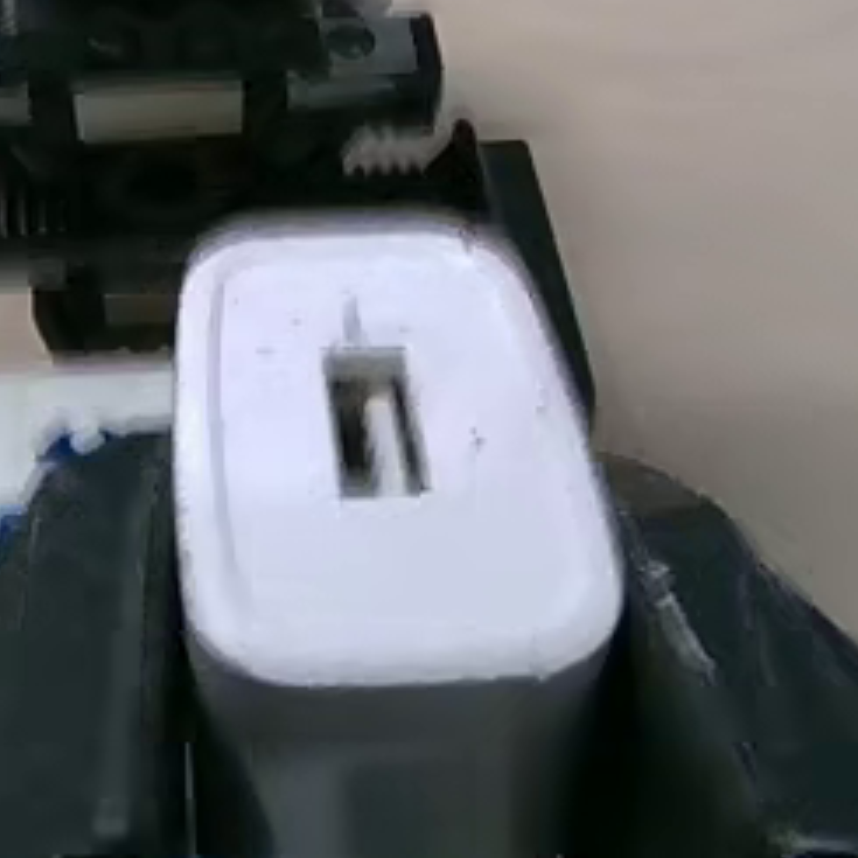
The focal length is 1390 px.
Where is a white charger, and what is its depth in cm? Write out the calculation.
Pixel: (404, 579)
Edge pixels: (194, 667), (597, 667)
Size in the image = 597 − 194 = 403 px
Actual size ≈ 2.0 cm
Depth = focal length × actual size / size in the image = 1390 × 2.0 / 403 = 6.9 cm
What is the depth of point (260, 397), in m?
0.079
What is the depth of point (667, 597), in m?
0.071
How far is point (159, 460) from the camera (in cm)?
8.8
